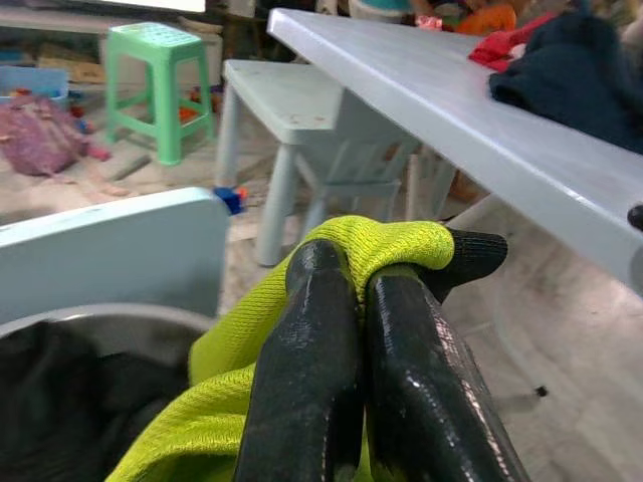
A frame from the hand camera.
### I need to know which of the green cloth at (387,242) and the point at (275,231) is farther from the camera. Answer in JSON.
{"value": "point at (275,231)"}

### How far is the point at (399,310) from where the picture was taken, in m? Answer in JSON.
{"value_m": 0.066}

### If you measured from the camera, how much farther would the point at (381,174) be than the point at (496,94), in m? Answer in JSON.
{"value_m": 0.572}

